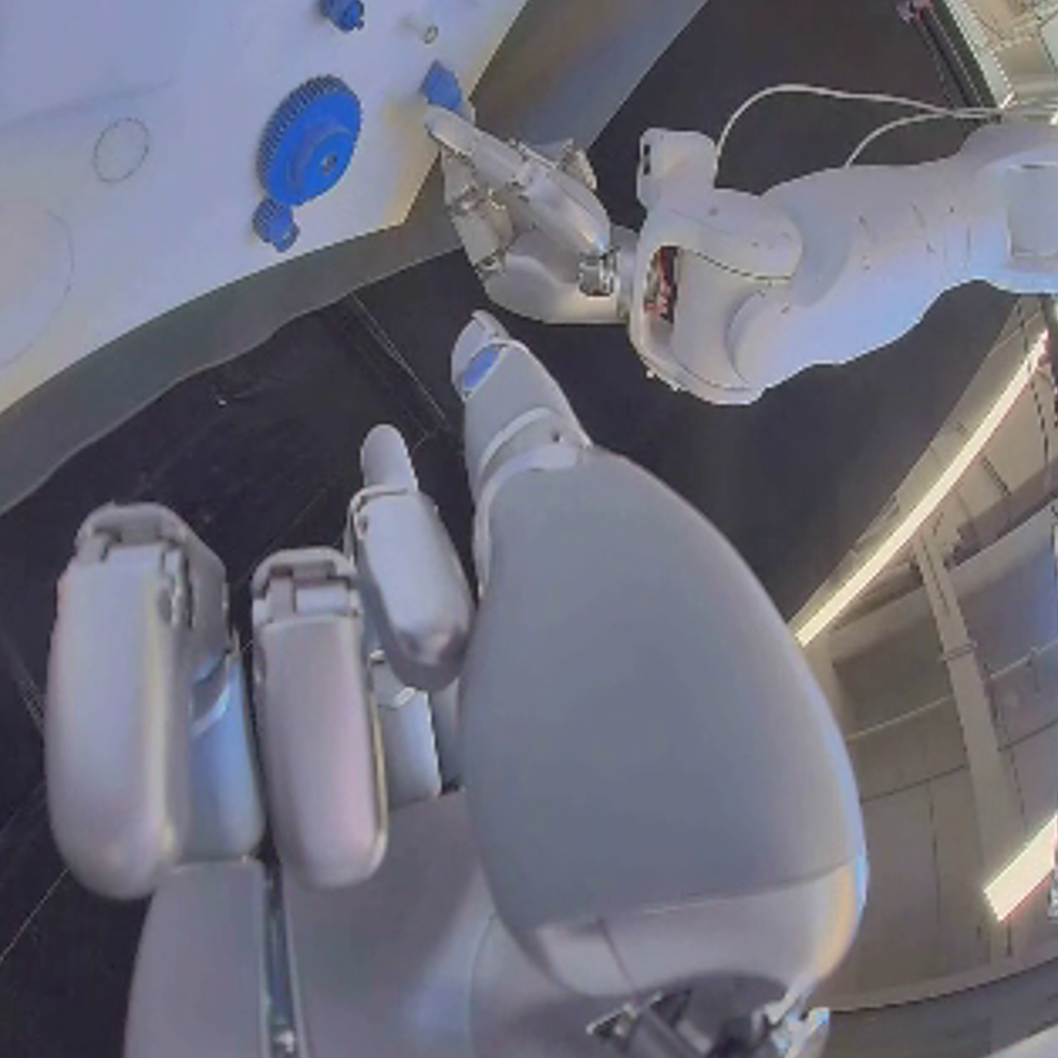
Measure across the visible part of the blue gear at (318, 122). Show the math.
Physical span ≈ 5.7 cm
Edges: (279, 201), (340, 80)
Span in the image = sqrt((340 - 279)^2 + (201 - 80)^2) = 136 px
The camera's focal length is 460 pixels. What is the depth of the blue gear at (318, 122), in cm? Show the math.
Distance = focal length * physical span / span in the image = 460 * 5.7 / 136 = 19.3 cm
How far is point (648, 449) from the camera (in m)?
1.03
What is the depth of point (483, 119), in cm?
32.6
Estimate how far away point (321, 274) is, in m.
0.31
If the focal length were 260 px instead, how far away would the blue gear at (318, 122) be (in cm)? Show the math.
Distance = focal length * physical span / span in the image = 260 * 5.7 / 136 = 10.9 cm
